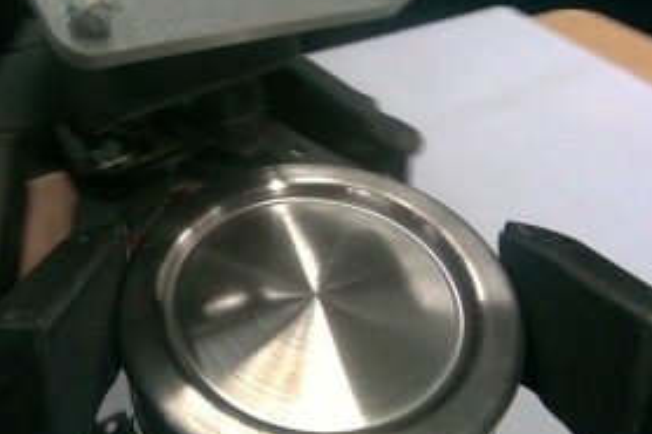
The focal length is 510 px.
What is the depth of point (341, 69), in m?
0.476
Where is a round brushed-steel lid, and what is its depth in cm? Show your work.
Location: (320, 331)
Endpoints: (120, 332), (521, 337)
Apparent span = √((521 − 120)² + (337 − 332)²) = 401 px
True span ≈ 6.0 cm
Depth = focal length × true span ÷ apparent span = 510 × 6.0 ÷ 401 = 7.6 cm
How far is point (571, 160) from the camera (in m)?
0.358
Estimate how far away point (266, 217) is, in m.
0.088
